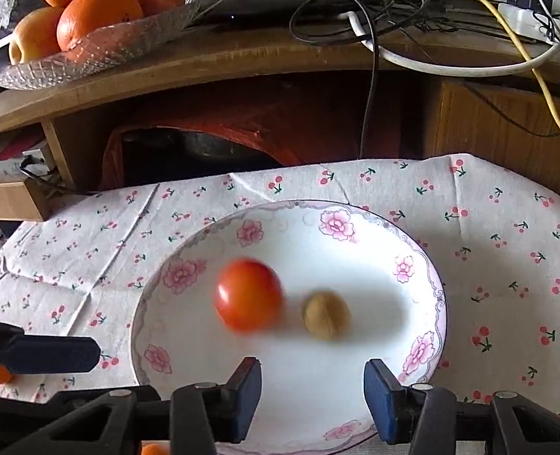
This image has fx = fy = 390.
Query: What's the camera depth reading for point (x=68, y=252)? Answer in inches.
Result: 13.5 in
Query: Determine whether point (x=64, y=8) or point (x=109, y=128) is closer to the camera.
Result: point (x=64, y=8)
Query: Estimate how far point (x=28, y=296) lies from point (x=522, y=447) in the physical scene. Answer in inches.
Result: 14.7 in
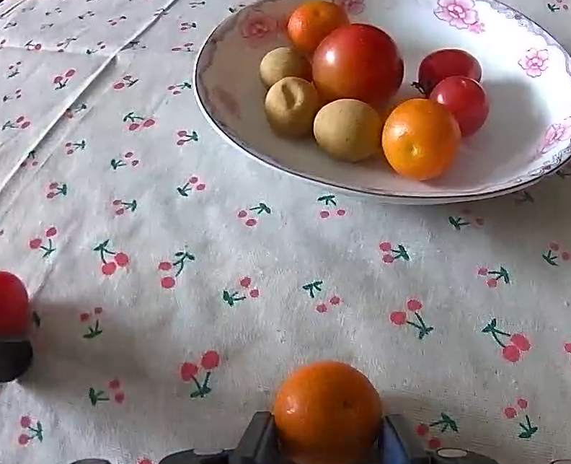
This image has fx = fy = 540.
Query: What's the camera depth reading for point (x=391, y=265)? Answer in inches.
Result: 8.1 in
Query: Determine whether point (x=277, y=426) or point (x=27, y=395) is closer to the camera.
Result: point (x=277, y=426)
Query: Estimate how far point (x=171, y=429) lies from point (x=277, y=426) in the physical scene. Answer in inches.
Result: 2.0 in
